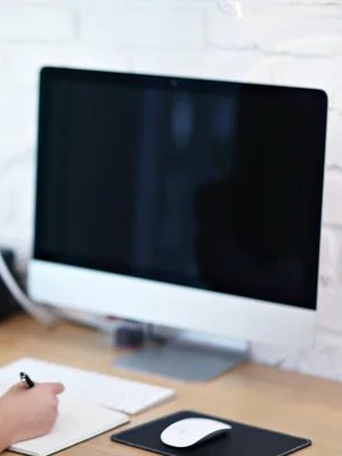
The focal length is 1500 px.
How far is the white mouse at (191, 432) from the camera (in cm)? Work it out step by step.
Endpoints: (164, 444), (224, 422)
Physical span ≈ 9.4 cm
Span in the image = √((224 − 164)² + (444 − 422)²) = 64 px
Depth = focal length × physical span / span in the image = 1500 × 9.4 / 64 = 220.3 cm
